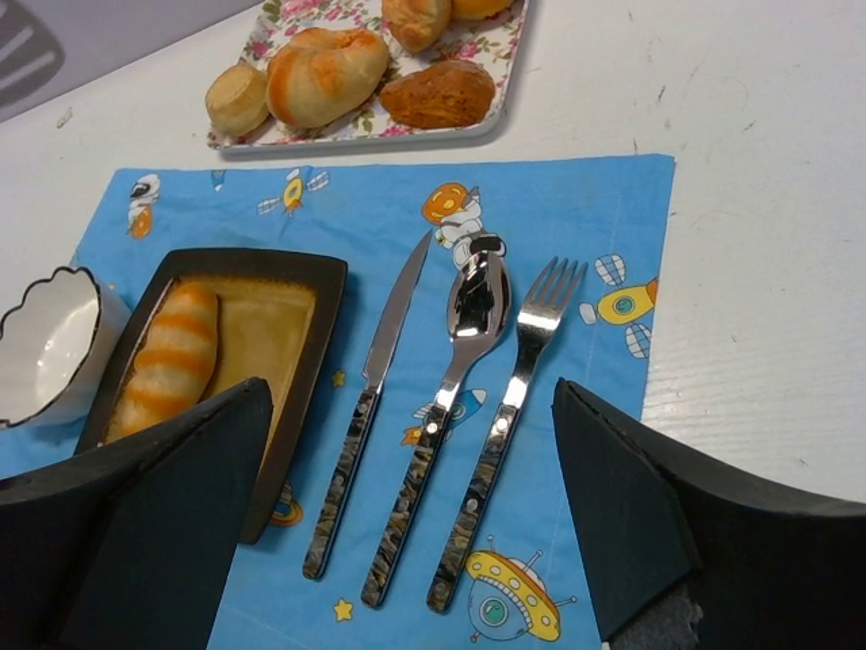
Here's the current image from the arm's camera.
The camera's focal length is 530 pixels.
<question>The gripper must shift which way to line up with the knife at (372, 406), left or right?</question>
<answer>Left</answer>
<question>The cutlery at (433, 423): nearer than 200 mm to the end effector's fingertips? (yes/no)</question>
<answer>Yes</answer>
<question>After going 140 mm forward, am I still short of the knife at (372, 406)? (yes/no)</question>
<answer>No</answer>
